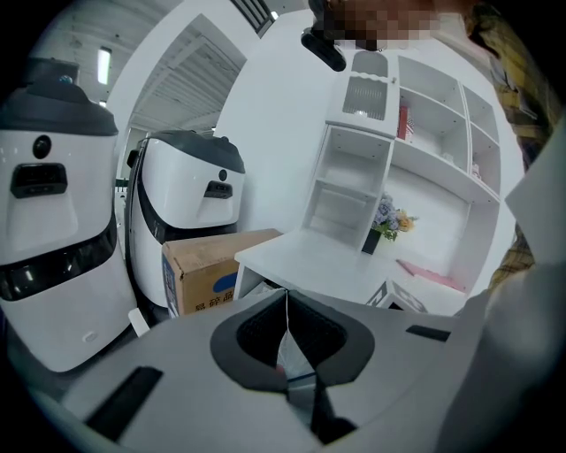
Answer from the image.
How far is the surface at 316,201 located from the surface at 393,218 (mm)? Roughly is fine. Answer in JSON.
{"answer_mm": 366}
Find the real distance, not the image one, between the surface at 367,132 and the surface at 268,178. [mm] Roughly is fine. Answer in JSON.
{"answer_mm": 642}
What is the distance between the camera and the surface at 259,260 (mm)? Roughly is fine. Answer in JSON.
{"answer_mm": 265}
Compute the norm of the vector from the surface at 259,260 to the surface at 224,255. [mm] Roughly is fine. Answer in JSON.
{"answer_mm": 175}
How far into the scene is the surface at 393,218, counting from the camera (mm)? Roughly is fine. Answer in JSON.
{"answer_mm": 451}
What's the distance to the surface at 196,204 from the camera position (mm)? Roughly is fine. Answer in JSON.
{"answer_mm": 487}
